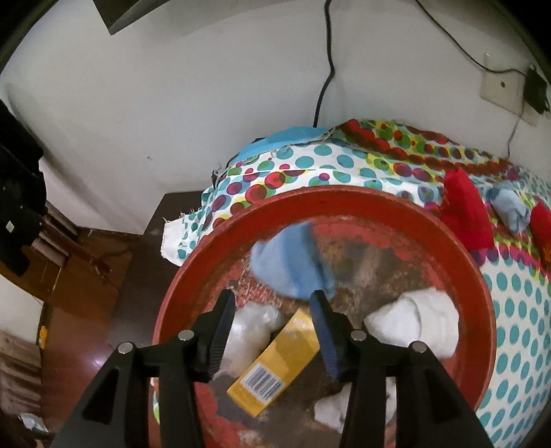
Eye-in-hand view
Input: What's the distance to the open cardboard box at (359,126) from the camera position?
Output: not in this picture
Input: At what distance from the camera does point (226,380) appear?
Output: approximately 16.9 cm
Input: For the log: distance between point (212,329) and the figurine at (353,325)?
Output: figurine not visible
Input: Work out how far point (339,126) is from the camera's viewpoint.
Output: approximately 25.8 cm
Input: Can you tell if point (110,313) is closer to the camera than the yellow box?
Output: no
